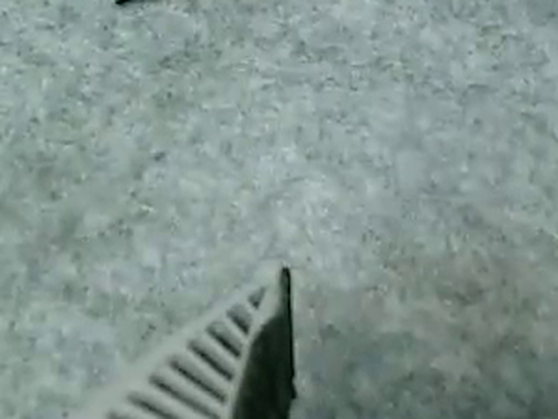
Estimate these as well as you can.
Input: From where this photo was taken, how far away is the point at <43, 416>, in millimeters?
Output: The camera sees the point at <43, 416> at a depth of 167 millimeters.
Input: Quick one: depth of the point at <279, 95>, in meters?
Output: The point at <279, 95> appears at a camera distance of 0.21 meters.
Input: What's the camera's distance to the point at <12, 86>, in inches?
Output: The camera sees the point at <12, 86> at a depth of 8 inches.
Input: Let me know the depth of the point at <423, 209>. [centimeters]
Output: Looking through the camera, the point at <423, 209> is about 20 centimeters away.
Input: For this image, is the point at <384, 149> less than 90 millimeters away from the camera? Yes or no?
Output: no
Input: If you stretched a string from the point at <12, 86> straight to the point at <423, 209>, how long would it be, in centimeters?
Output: Straight-line distance, the point at <12, 86> to the point at <423, 209>: 10 centimeters.
